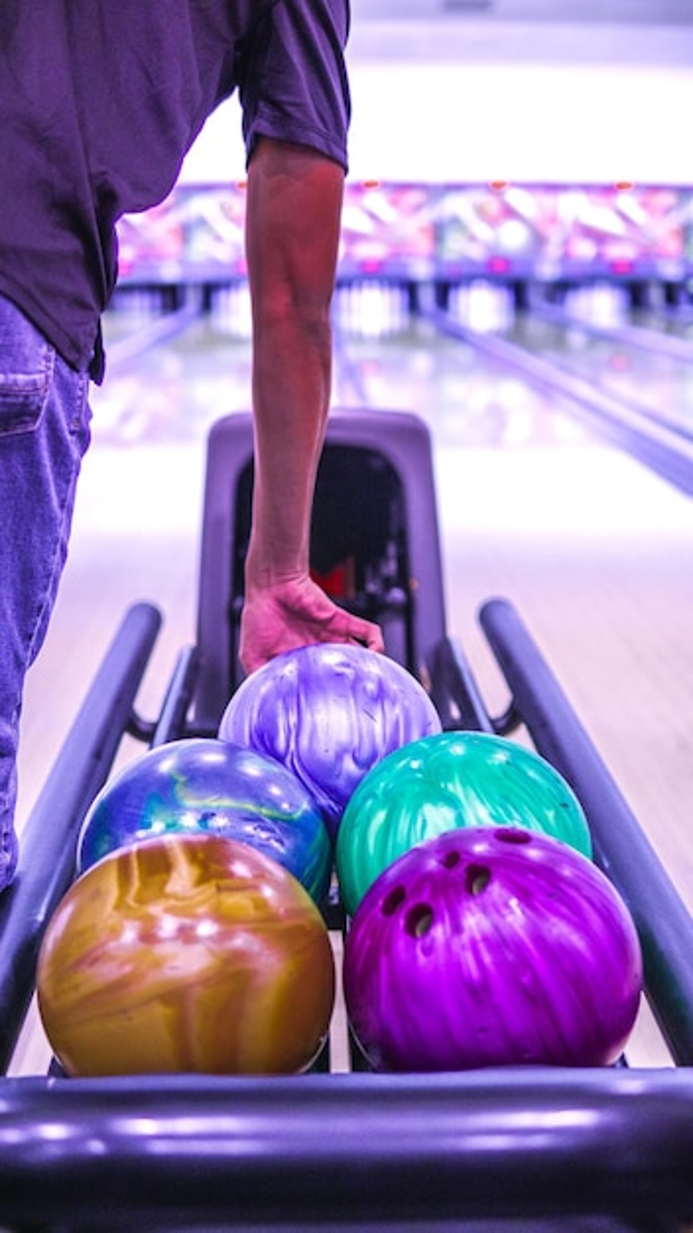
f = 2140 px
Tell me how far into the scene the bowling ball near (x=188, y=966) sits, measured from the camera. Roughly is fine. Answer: 1.5m
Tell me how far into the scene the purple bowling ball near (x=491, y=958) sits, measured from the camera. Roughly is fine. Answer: 1.6m
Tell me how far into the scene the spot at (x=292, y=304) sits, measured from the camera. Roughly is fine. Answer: 2.1m
